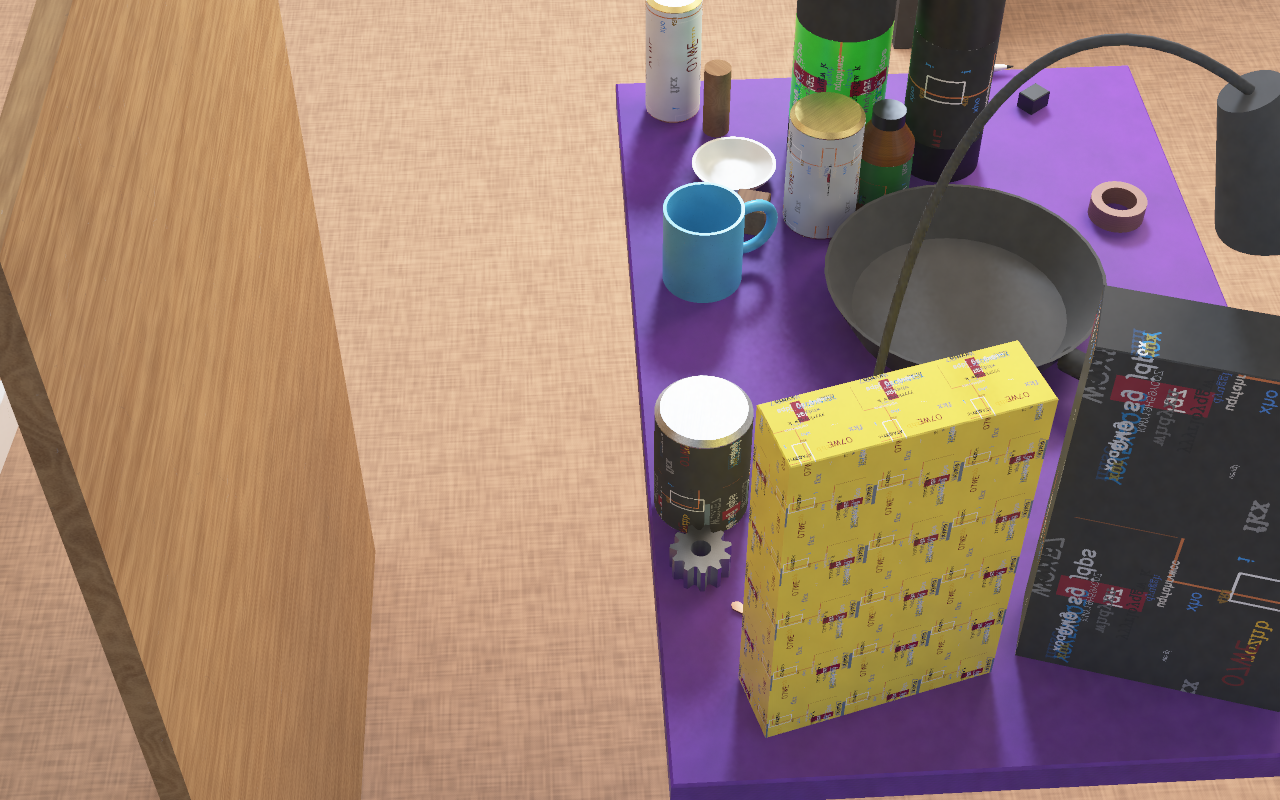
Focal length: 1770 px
Operator: how far away is the can seen at column 702, row 453 from the camera in this shot
Tell me briefly.
Robot: It's roughly 1.30 m from the lens.
Operator: Estimate how far from the lens the bowl seen at column 734, row 163 is. Tell me briefly.
Robot: About 1.68 m from the camera.
Operator: quick check: the point at column 823, row 81 or the point at column 783, row 561 closer to cam? Tell me briefly.
Robot: The point at column 783, row 561.
Operator: Taking depth into account, what's the distance between the pan seen at column 966, row 277 and the point at column 783, row 561? Tell me briefly.
Robot: Straight line: 0.55 m.
Operator: depth of the point at column 670, row 196
Tell me briefly.
Robot: Its depth is about 1.53 m.
